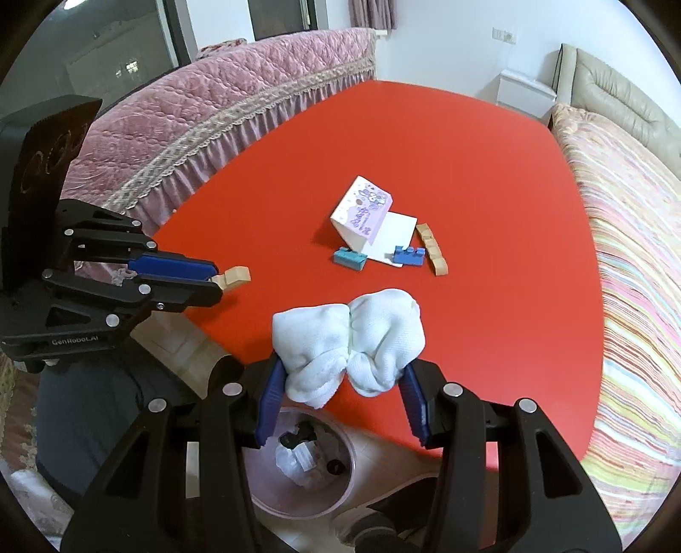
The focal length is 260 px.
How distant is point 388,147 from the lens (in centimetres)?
33.8

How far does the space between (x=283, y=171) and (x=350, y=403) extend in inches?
11.25

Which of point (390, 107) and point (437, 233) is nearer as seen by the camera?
point (437, 233)

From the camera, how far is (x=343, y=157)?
0.329 metres

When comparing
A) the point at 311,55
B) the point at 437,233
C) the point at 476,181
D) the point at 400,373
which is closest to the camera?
the point at 400,373

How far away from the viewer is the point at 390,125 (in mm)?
385

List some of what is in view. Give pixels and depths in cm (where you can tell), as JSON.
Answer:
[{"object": "crumpled white cloth wad", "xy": [347, 340], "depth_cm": 10.1}, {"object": "pink quilted sofa", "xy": [192, 118], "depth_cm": 33.5}, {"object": "teal block", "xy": [350, 258], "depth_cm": 21.7}, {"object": "wooden strip", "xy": [431, 249], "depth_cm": 22.2}, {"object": "blue block", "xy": [409, 255], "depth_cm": 21.3}, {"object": "striped bed", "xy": [638, 255]}]

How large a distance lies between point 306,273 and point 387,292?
0.126 meters

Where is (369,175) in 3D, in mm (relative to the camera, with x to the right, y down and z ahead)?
(36, -122, 299)

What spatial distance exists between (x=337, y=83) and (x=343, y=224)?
0.593 m

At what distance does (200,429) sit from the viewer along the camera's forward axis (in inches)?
2.24

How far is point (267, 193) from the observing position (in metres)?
0.296

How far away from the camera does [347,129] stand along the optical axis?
0.382 meters

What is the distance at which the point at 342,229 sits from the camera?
0.211 meters

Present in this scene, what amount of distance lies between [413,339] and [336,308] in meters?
0.034

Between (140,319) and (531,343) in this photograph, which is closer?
(140,319)

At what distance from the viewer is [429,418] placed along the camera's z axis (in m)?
0.070

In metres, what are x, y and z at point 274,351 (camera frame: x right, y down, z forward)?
(-0.027, 0.031, 0.104)
